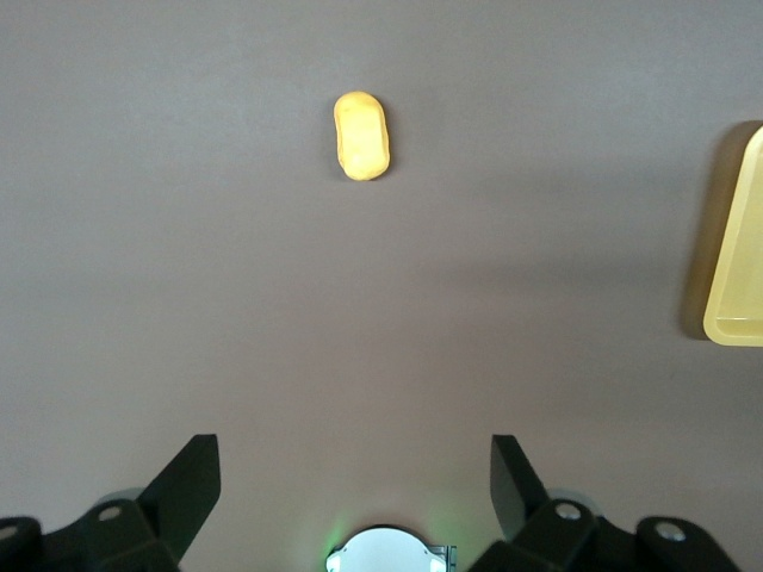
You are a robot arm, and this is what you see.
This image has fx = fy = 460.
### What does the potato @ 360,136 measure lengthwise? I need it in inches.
3.6

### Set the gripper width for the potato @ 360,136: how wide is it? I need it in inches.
2.1

